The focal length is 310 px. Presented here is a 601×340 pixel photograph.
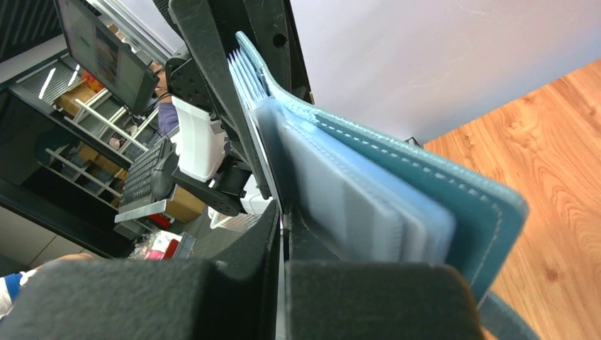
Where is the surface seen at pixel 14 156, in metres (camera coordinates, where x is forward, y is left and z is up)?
(3.582, 3.359, 0.134)

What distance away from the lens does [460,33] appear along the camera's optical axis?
1.820ft

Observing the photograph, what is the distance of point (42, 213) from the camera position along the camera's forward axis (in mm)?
3523

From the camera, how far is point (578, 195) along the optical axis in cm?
40.5

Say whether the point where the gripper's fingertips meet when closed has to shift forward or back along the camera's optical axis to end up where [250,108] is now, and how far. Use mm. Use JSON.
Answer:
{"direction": "back", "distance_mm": 27}

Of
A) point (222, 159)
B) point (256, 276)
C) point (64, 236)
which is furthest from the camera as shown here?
point (64, 236)

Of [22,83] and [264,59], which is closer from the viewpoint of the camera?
[264,59]

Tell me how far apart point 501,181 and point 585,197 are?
107 millimetres

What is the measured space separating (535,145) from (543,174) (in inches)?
2.46

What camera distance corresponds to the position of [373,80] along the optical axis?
0.64 metres

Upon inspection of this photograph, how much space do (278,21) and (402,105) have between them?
1.826ft

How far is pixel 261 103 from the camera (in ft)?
0.38

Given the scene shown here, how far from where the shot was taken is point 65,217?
3.74 m

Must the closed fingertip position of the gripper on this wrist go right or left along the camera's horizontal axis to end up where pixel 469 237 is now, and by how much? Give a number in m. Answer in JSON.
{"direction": "right", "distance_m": 0.043}

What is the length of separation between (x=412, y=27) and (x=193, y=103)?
43.9cm

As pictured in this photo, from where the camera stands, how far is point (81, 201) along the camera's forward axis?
4009 mm

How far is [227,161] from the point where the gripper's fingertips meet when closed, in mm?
392

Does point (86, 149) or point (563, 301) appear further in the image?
point (86, 149)

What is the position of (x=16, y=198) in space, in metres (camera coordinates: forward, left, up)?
(3.413, 3.176, -0.345)

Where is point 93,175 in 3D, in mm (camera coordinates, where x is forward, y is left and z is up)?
(4171, 2812, -98)

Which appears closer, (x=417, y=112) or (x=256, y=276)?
(x=256, y=276)

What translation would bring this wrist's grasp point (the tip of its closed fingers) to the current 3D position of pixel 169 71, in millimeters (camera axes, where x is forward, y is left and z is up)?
(159, 125, 117)

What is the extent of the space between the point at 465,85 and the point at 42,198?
4668 millimetres

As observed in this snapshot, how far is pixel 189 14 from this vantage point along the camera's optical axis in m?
0.17

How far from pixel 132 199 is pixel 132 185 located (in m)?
0.05

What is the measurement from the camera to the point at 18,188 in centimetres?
355.6

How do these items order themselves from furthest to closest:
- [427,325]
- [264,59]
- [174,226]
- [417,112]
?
[174,226]
[417,112]
[264,59]
[427,325]
